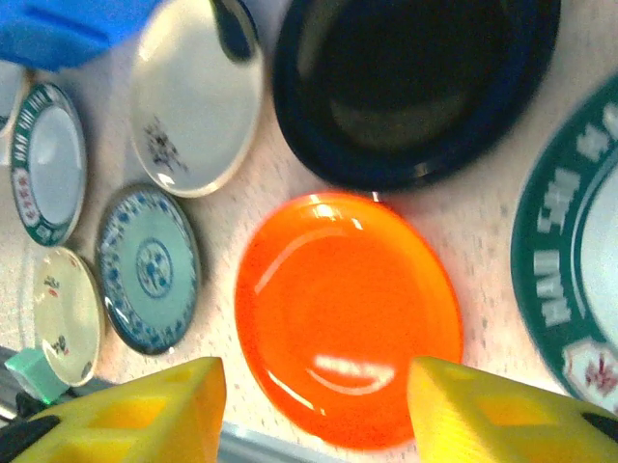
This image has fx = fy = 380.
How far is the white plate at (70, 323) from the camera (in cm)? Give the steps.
True span: about 15.0 cm
Edges: (64, 248), (73, 385)
Span in pixels = sqrt((73 - 64)^2 + (385 - 248)^2) = 137 px
Depth = focal length * true span / span in pixels = 380 * 15.0 / 137 = 41.6 cm
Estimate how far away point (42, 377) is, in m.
0.457
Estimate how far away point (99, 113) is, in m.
0.379
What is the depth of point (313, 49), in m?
0.225
